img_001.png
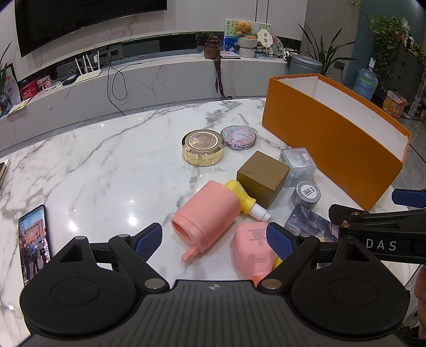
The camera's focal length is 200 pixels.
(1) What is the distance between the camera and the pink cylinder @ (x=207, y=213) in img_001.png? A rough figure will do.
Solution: 21cm
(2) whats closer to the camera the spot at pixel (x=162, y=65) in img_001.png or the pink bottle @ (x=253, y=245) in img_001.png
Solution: the pink bottle @ (x=253, y=245) in img_001.png
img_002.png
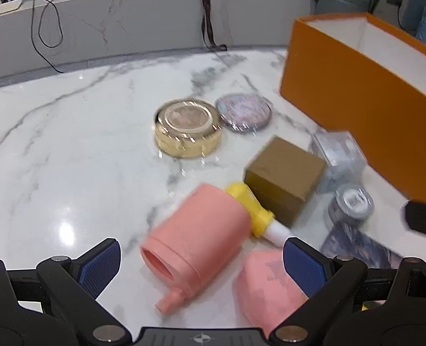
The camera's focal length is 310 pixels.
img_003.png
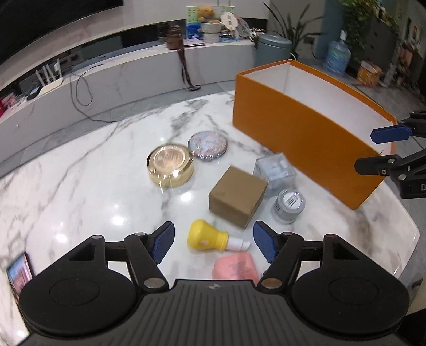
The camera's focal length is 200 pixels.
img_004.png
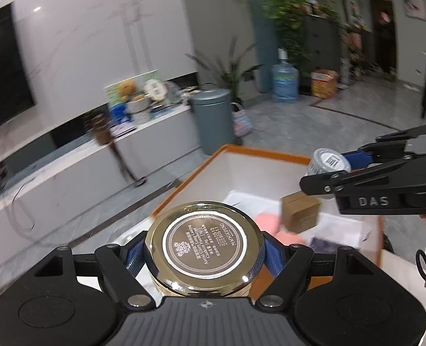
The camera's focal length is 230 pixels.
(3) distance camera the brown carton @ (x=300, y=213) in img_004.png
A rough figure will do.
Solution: 34cm
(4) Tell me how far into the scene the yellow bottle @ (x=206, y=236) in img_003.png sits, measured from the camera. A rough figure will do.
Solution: 22cm
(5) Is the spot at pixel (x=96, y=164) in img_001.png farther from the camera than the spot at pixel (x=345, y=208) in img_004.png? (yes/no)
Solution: yes
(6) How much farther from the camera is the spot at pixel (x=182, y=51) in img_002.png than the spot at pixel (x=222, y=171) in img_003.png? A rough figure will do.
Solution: 104cm
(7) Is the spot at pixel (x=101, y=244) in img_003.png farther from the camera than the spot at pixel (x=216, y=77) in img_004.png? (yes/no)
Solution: no
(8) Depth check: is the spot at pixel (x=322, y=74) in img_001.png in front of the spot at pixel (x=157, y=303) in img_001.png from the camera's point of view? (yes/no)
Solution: no
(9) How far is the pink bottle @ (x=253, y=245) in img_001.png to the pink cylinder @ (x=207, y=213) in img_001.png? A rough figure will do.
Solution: 6cm
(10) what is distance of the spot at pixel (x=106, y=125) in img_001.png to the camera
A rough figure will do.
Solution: 43cm
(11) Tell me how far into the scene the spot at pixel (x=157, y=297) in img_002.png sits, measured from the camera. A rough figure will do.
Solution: 22cm
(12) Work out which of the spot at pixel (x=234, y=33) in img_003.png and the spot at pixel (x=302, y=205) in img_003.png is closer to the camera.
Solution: the spot at pixel (x=302, y=205) in img_003.png
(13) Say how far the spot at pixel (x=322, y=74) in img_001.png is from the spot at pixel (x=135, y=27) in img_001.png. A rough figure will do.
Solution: 161cm
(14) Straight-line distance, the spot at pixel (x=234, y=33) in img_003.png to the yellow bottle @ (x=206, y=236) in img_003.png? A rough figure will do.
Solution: 155cm
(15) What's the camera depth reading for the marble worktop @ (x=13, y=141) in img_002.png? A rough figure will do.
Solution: 33cm
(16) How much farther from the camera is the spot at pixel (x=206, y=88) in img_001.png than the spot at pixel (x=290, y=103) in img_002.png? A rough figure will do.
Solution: 91cm
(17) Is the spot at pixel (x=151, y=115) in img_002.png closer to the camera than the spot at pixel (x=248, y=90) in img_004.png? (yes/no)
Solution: yes
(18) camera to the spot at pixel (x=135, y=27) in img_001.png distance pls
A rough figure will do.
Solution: 105cm
